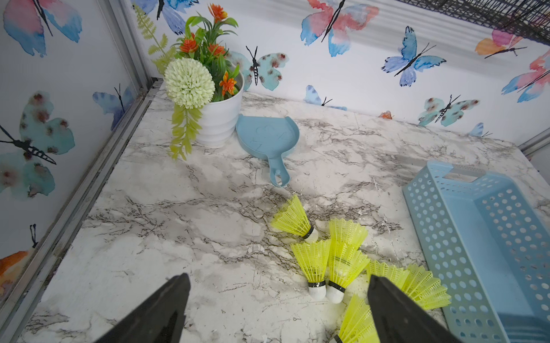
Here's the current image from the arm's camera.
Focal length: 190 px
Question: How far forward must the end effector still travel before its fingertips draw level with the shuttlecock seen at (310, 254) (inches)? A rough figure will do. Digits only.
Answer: 6

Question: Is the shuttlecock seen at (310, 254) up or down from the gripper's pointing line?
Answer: down

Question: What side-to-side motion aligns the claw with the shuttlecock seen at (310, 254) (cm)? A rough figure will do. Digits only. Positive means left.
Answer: -5

